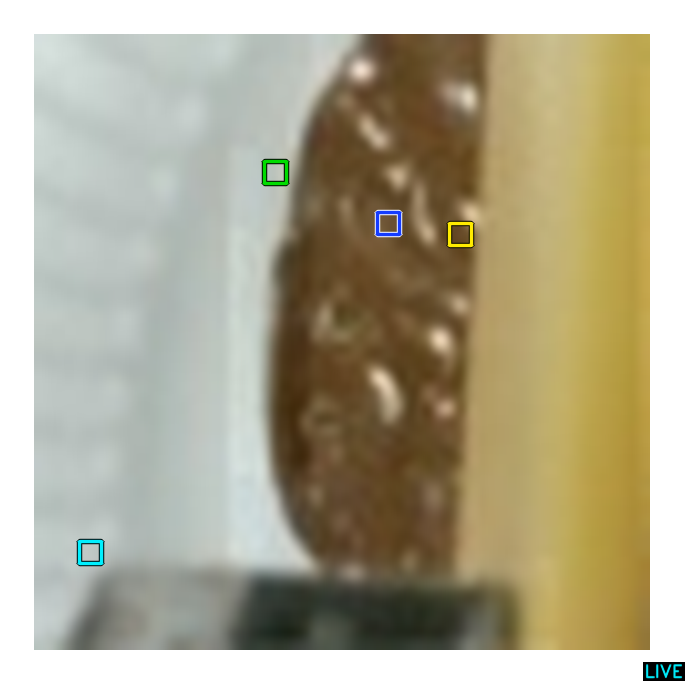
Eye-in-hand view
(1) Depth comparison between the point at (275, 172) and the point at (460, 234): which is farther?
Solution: the point at (275, 172)
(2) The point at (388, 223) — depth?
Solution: 128 mm
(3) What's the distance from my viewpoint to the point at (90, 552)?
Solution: 164 mm
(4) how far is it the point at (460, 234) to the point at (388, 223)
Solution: 7 mm
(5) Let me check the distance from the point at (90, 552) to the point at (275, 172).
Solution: 45 mm
